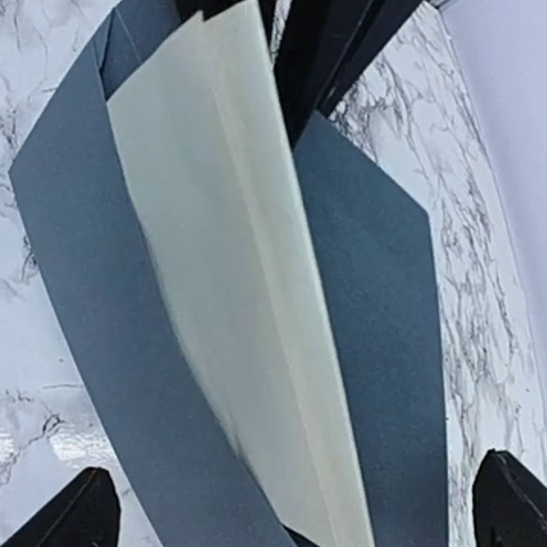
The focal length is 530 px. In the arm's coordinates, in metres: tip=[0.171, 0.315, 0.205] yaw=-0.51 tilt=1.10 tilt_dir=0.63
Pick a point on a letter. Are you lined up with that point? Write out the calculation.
Letter: at (243, 265)
Spot straight below the gripper: (42, 478)
Error right in the image ≈ -0.008 m (measured in the arm's xy plane; from this camera angle, the point appears right of the landing spot)
Error up in the image ≈ 0.049 m
Image right, in the arm's axes = (cos(yaw), sin(yaw)) = (cos(-0.51), sin(-0.51)) = (0.873, -0.488)
Image up, in the arm's axes = (-sin(yaw), cos(yaw)) = (0.488, 0.873)
Move = error right × image right + error up × image up = -0.008 × (0.873, -0.488) + 0.049 × (0.488, 0.873) = (0.017, 0.047) m
Target = tip + move = (0.171, 0.315) + (0.017, 0.047) = (0.188, 0.362) m
Length of the move = √(0.017² + 0.047²) = 0.050 m
Lined up (within 0.02 m)? 0.050 ≥ 0.02, so no
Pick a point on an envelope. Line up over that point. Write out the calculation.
Envelope: at (380, 281)
Spot straight below the gripper: (42, 478)
Error right in the image ≈ 0.018 m
Error up in the image ≈ 0.047 m
Image right, in the arm's axes = (cos(yaw), sin(yaw)) = (cos(-0.51), sin(-0.51)) = (0.873, -0.488)
Image up, in the arm's axes = (-sin(yaw), cos(yaw)) = (0.488, 0.873)
Move = error right × image right + error up × image up = 0.018 × (0.873, -0.488) + 0.047 × (0.488, 0.873) = (0.039, 0.032) m
Target = tip + move = (0.171, 0.315) + (0.039, 0.032) = (0.210, 0.347) m
Length of the move = √(0.039² + 0.032²) = 0.050 m
Lined up already (within 0.02 m)? 0.050 ≥ 0.02, so no
